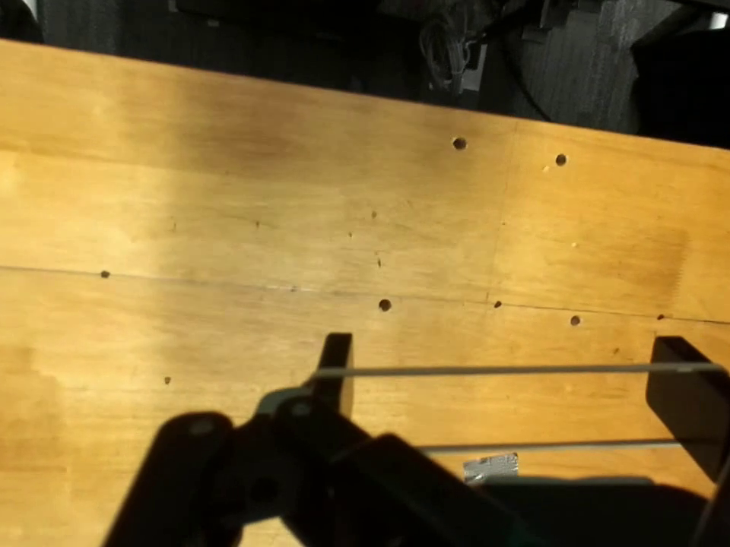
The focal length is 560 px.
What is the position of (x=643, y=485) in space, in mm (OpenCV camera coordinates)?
(48, 36, 93)

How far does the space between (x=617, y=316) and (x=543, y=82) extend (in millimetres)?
929

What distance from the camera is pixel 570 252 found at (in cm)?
43.2

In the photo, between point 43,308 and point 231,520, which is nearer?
point 231,520

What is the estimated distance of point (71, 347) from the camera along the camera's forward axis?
1.323 ft

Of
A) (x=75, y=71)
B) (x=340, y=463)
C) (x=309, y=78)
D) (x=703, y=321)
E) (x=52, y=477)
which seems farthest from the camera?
(x=309, y=78)

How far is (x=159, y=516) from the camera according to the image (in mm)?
87

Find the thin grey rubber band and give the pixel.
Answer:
(503, 371)

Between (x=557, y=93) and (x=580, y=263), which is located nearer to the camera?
(x=580, y=263)

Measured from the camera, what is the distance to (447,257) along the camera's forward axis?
16.55 inches

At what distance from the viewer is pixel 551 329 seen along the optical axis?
1.465 ft

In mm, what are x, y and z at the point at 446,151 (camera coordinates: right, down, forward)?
(59, -88, 401)

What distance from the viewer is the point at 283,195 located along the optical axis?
39.5cm

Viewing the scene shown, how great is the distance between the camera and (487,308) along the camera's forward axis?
0.435 m

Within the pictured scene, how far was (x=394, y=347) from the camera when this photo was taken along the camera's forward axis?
432 millimetres

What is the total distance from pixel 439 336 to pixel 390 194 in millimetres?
118

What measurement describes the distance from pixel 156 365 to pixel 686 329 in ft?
1.407

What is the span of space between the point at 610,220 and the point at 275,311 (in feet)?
0.881
